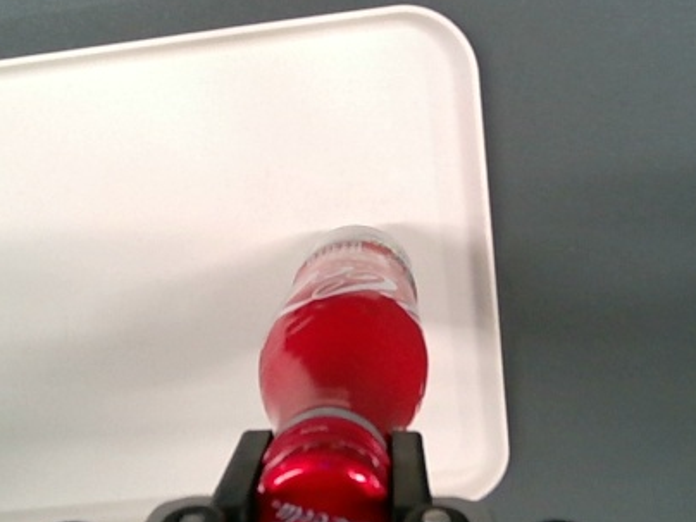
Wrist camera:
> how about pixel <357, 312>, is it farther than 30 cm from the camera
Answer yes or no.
No.
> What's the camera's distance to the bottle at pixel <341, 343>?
18.0 cm.
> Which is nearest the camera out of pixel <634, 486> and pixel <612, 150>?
Pixel <612, 150>.
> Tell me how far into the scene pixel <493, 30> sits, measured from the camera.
30.9 cm.
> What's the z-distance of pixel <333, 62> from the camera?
31.3 cm.
